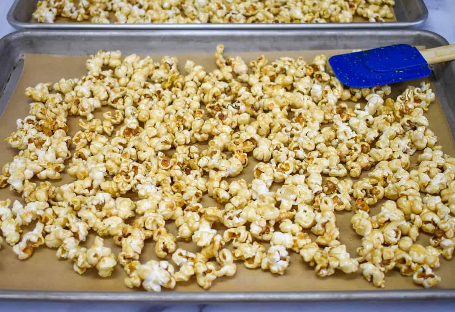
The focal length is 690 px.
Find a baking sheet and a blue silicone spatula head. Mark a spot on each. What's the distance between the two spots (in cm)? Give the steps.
Baking sheet: at (112, 21), depth ≈ 75.6 cm
Blue silicone spatula head: at (379, 66), depth ≈ 66.5 cm
Offset across the image ≈ 28.1 cm
Depth offset = 75.6 - 66.5 = 9.1 cm
Straight-line distance = √(offset across the image² + depth offset²) = √(28.1² + 9.1²) = 29.5 cm
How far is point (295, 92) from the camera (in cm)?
66.9
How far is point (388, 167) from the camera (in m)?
0.606
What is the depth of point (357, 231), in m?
0.571
